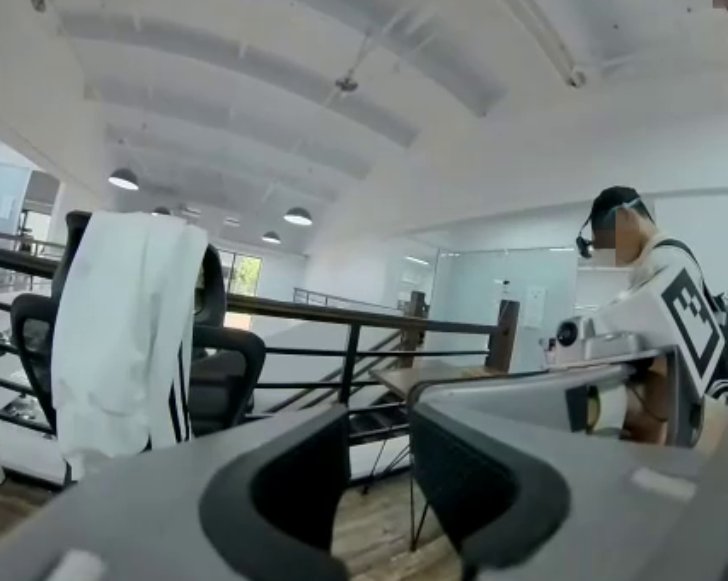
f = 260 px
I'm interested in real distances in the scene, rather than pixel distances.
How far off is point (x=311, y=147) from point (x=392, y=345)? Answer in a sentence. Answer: The distance is about 382cm.
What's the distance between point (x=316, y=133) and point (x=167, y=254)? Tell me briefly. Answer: Around 448cm, point to point.
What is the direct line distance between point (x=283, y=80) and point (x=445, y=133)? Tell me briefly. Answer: Approximately 235cm.
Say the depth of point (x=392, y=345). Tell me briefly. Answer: Somewhere near 346cm.
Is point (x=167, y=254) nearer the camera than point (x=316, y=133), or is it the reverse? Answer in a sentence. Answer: I'd say point (x=167, y=254).
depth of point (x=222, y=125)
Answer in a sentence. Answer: That's 370cm.
